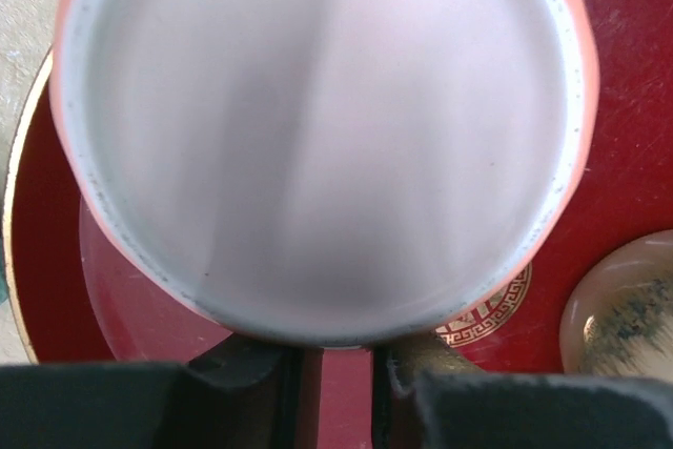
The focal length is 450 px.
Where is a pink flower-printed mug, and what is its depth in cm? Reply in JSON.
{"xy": [324, 97], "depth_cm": 7.4}
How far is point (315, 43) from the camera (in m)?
0.071
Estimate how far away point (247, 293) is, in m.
0.083
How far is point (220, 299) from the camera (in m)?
0.083
